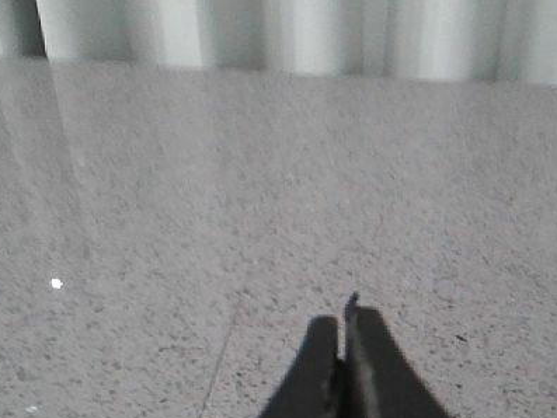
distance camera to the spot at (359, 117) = 59.4 centimetres
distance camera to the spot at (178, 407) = 33.3 centimetres
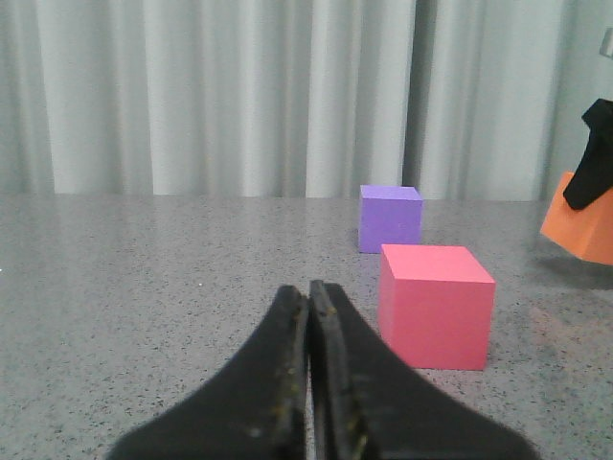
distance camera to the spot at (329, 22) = 65.2 centimetres
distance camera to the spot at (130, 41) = 68.3 centimetres
